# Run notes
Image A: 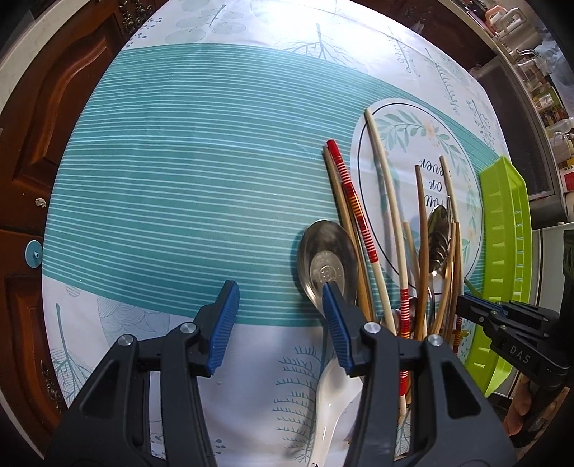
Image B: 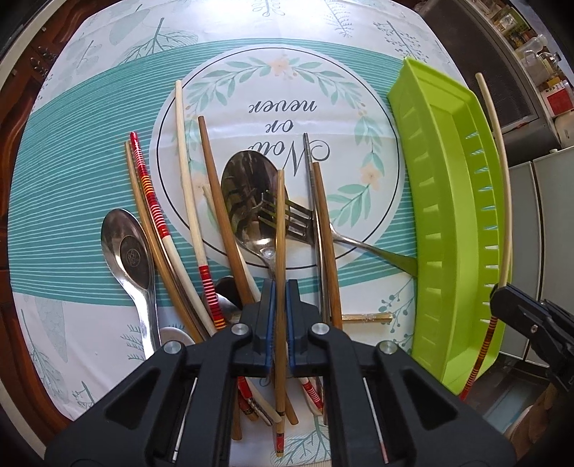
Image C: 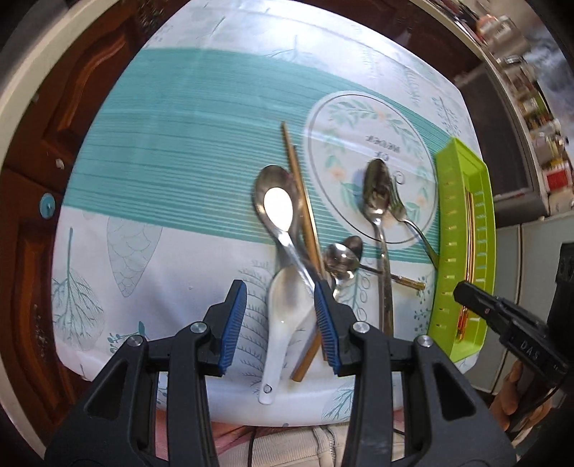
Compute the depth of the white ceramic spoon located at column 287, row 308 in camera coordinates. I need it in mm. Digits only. 180
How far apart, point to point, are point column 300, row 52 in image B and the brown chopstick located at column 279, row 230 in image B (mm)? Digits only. 170
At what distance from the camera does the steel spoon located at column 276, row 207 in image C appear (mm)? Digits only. 188
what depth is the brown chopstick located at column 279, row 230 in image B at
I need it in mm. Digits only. 126
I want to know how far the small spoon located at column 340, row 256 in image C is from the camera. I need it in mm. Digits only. 192
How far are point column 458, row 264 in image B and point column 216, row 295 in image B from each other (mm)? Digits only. 156
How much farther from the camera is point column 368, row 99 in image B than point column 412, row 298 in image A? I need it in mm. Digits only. 26
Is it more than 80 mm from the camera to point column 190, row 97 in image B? Yes
